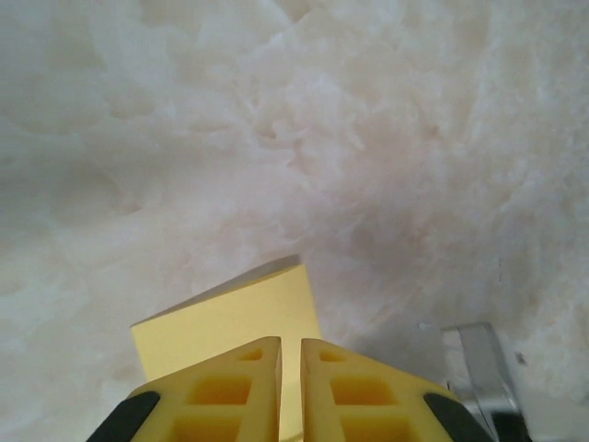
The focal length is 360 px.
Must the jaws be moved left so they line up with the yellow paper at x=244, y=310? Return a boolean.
true
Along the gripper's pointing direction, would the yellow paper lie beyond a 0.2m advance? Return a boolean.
false
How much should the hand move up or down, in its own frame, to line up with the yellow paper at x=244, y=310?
down by 0.058m
